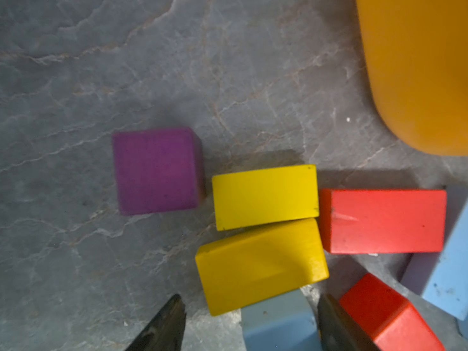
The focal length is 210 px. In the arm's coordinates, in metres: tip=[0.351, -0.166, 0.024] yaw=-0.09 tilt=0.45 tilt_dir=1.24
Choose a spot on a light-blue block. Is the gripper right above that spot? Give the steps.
Light-blue block: at (446, 275)
Where the gripper would land: (249, 291)
Offset right in the picture ≈ 0.100 m
Offset up in the picture ≈ 0.002 m
Picture right, in the arm's axes = (cos(yaw), sin(yaw)) = (cos(-0.09), sin(-0.09)) = (0.996, -0.090)
Picture up, in the arm's axes = (-sin(yaw), cos(yaw)) = (0.090, 0.996)
Move = offset right · picture right + offset up · picture up = 0.100 · (0.996, -0.090) + 0.002 · (0.090, 0.996) = (0.100, -0.007) m
New position = tip + move = (0.351, -0.166) + (0.100, -0.007) = (0.451, -0.173) m
Length of the move = √(0.100² + (-0.007)²) = 0.100 m
Lined up (within 0.02 m)? 0.100 ≥ 0.02, so no
